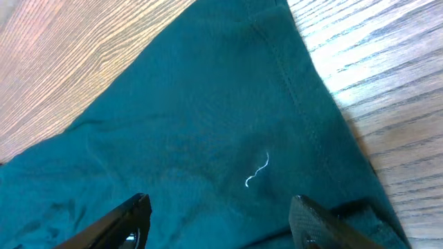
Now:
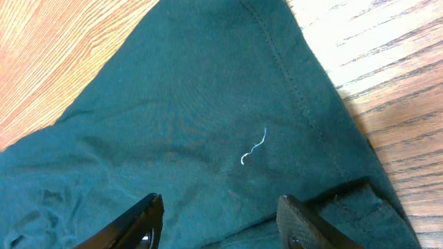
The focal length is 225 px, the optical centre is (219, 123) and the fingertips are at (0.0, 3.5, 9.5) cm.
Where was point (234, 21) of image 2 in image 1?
[246, 46]
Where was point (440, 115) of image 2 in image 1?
[437, 140]
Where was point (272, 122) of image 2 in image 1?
[277, 146]
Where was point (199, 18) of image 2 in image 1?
[213, 40]
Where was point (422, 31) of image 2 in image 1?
[418, 62]
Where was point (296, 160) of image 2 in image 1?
[300, 182]
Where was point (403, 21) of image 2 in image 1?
[400, 52]
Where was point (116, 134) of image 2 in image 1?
[123, 146]
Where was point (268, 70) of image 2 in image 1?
[277, 94]
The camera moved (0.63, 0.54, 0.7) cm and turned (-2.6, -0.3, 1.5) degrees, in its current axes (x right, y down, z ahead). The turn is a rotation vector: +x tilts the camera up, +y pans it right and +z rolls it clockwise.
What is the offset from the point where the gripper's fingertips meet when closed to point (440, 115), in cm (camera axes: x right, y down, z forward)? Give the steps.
Same point in image 1: (437, 140)
Lens distortion: small, but the point shifts too little to triangulate reliably
Depth by eye ≈ 11.1 cm
Right of the camera = (x − centre x) × depth ÷ focal length = (440 − 219) × 11.1 ÷ 225 = 10.9 cm
Down from the camera = (y − centre y) × depth ÷ focal length = (115 − 123) × 11.1 ÷ 225 = -0.4 cm
From the fingertips = (right, down, depth) − fingertips = (10.9, -0.4, 11.1) − (0.0, 3.5, 9.5) = (10.9, -3.9, 1.6) cm
Between the fingers? no
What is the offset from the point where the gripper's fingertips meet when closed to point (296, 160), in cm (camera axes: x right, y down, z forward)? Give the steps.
Same point in image 1: (300, 182)
Lens distortion: small
Corrected for the turn = (300, 182) rotated by (2.6, 0.3, -1.5) degrees = (302, 169)
Disparity in y = 169 − 160 = 9 px, too small to triangulate
Depth by eye ≈ 14.7 cm
Right of the camera = (x − centre x) × depth ÷ focal length = (296 − 219) × 14.7 ÷ 225 = 5.0 cm
Down from the camera = (y − centre y) × depth ÷ focal length = (160 − 123) × 14.7 ÷ 225 = 2.4 cm
From the fingertips = (right, down, depth) − fingertips = (5.0, 2.4, 14.7) − (0.0, 3.5, 9.5) = (5.0, -1.1, 5.2) cm
Between the fingers? no
